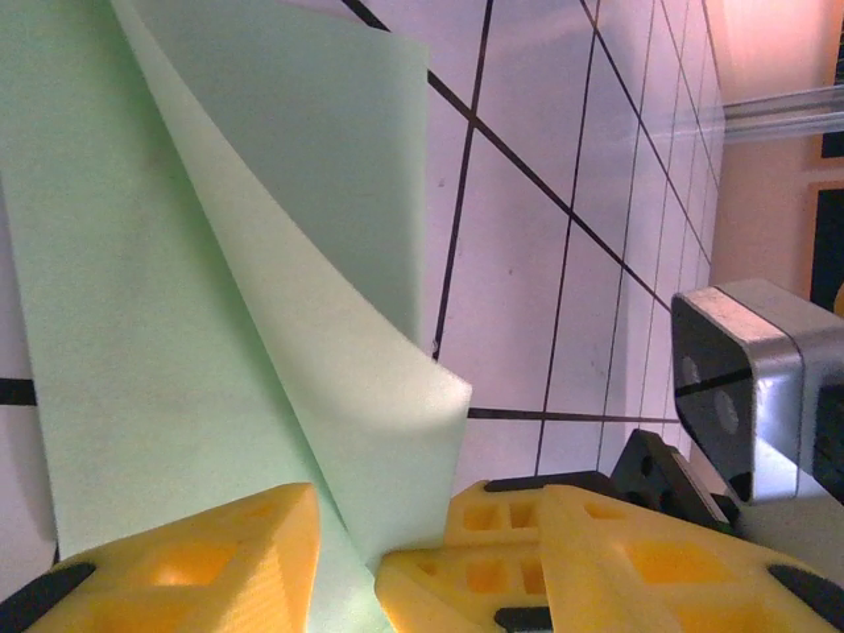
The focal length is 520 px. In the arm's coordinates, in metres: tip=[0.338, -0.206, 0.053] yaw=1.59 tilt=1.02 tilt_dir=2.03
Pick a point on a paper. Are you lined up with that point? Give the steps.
Paper: at (168, 418)
Spot straight below the gripper: (267, 460)
Gap right in the image ≈ -0.023 m
Gap up in the image ≈ 0.014 m
Image right, in the arm's axes = (cos(yaw), sin(yaw)) = (cos(1.59), sin(1.59)) = (-0.019, 1.000)
Image up, in the arm's axes = (-sin(yaw), cos(yaw)) = (-1.000, -0.019)
Move = gap right × image right + gap up × image up = -0.023 × (-0.019, 1.000) + 0.014 × (-1.000, -0.019) = (-0.014, -0.023) m
Target = tip + move = (0.338, -0.206) + (-0.014, -0.023) = (0.324, -0.229) m
Length of the move = √((-0.014)² + (-0.023)²) = 0.027 m
Lined up (within 0.02 m)? 0.027 ≥ 0.02, so no
